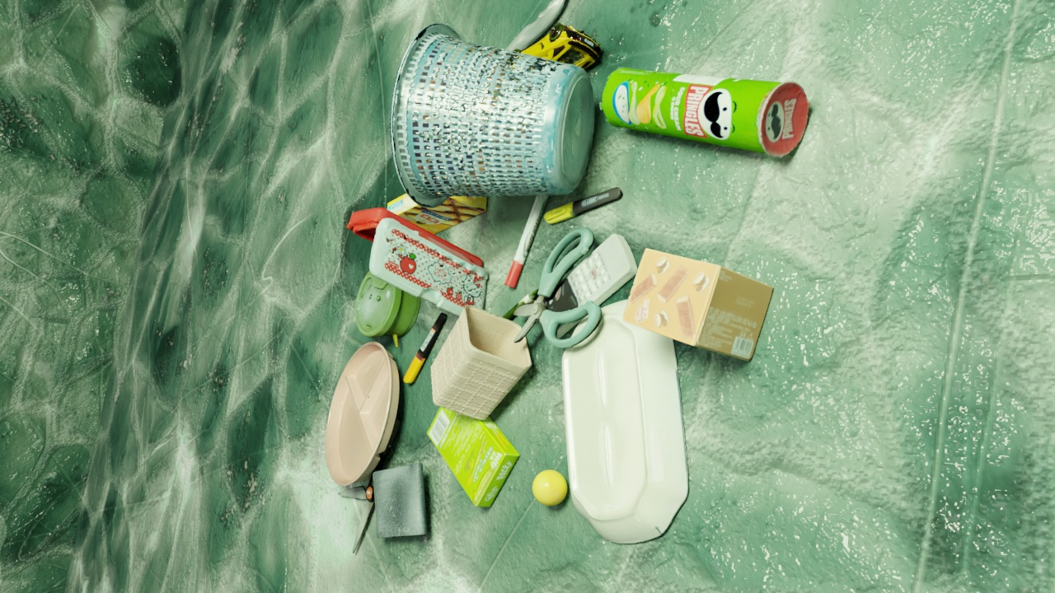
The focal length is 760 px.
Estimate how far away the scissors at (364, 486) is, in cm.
115.2
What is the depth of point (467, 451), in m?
0.989
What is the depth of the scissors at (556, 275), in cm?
90.7
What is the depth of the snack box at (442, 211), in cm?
112.8
